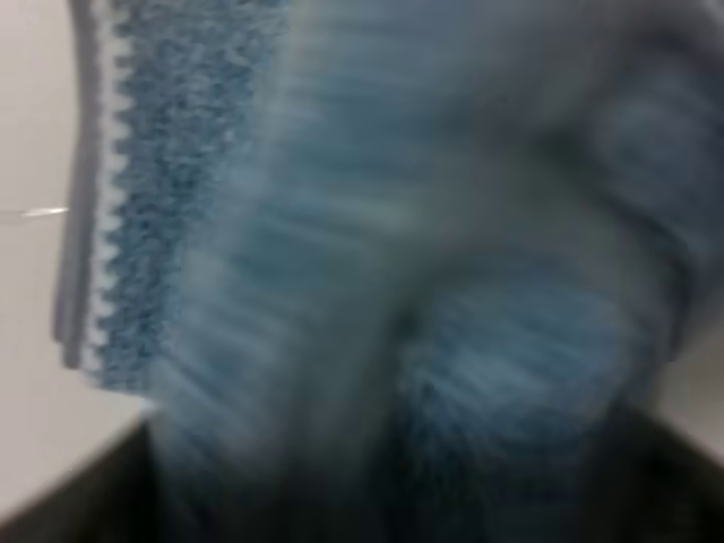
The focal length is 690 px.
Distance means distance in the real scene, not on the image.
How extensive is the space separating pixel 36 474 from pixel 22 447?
1.3 centimetres

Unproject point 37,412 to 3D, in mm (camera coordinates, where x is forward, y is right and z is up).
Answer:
(252, -119, -51)

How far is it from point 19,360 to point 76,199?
6.5 centimetres

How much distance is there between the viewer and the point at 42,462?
0.854ft

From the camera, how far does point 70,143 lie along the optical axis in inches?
8.62

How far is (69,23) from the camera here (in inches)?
8.08

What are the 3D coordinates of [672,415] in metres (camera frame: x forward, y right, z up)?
(0.245, 0.108, -0.050)

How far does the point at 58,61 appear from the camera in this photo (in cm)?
21.0

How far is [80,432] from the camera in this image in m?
0.256

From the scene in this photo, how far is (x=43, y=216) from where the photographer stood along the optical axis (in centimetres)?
22.6

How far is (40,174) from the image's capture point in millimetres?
222

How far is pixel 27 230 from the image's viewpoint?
0.748 ft

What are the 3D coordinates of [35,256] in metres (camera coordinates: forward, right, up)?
(0.231, -0.109, 0.006)

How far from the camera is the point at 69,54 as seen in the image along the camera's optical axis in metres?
0.209

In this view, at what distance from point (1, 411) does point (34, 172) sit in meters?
0.092

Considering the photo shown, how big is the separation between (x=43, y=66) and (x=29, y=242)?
0.188 ft
